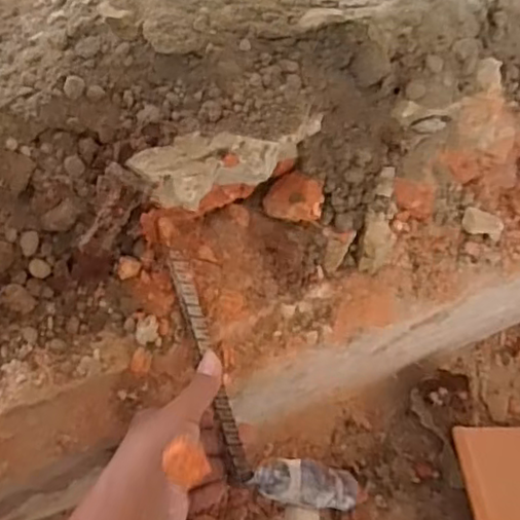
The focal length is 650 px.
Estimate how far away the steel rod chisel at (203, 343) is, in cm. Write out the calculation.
Edges: (171, 249), (243, 484)
Physical size ≈ 19.8 cm
Apparent size = √((243 − 171)² + (484 − 249)²) = 246 px
Depth = focal length × physical size / apparent size = 650 × 19.8 / 246 = 52.3 cm
